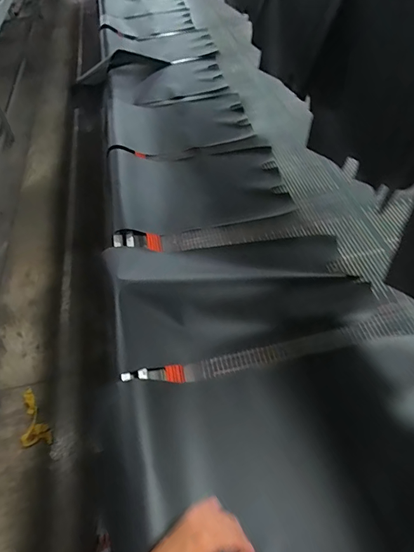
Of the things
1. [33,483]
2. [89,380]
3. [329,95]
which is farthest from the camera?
[89,380]

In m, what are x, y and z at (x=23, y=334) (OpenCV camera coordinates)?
(-0.853, 0.273, 1.759)

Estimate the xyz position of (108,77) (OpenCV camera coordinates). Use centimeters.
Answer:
(-45.8, -92.0, 175.3)

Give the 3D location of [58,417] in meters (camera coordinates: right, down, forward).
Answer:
(-0.585, 0.557, 1.484)

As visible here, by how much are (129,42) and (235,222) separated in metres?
1.659

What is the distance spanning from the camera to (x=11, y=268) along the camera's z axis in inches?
77.45

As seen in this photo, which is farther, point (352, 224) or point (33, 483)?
point (33, 483)

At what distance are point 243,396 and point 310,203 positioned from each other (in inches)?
23.83

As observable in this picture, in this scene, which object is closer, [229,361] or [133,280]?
[229,361]

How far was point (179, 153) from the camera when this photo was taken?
134.8cm

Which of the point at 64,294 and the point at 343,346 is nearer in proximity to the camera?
the point at 343,346

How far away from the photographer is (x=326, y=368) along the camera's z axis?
2.526 ft

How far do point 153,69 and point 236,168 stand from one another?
2.960 feet

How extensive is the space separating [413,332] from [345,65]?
54.6 cm

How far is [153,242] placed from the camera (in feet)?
3.345

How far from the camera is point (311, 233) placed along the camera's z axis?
1.015m

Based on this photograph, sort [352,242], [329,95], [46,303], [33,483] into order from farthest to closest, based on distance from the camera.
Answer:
[46,303] > [33,483] > [352,242] > [329,95]

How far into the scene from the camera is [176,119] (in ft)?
4.652

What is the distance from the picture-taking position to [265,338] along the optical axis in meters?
0.801

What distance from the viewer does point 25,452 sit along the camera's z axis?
1.420 metres

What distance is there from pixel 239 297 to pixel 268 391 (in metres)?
0.204

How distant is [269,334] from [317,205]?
0.472 m

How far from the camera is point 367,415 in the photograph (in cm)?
73.0
